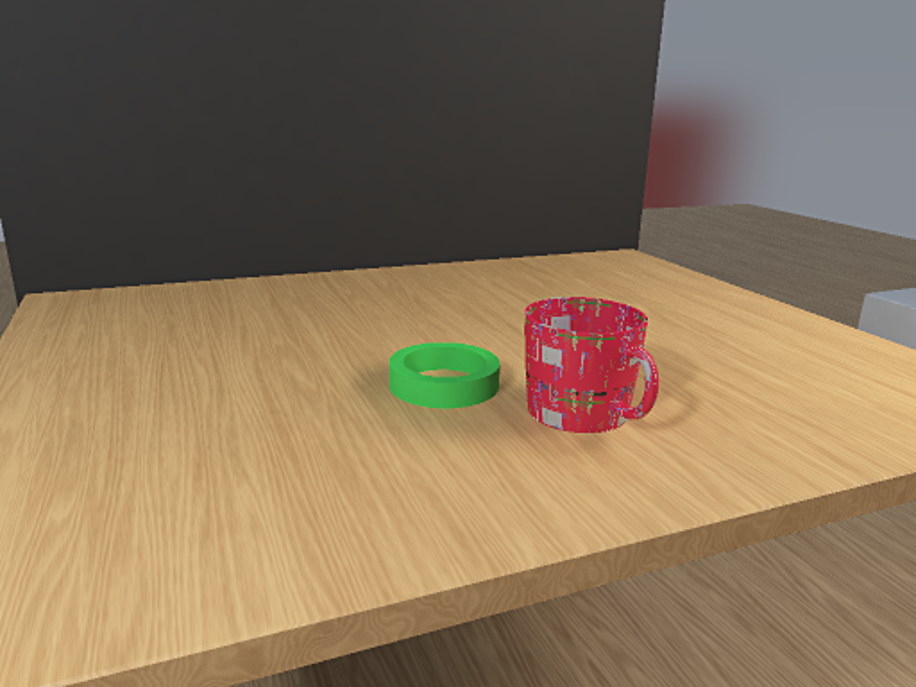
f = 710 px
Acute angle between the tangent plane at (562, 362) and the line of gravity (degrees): 4
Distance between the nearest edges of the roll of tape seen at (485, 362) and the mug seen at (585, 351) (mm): 30
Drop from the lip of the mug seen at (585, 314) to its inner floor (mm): 84
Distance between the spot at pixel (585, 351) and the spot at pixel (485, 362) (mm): 131
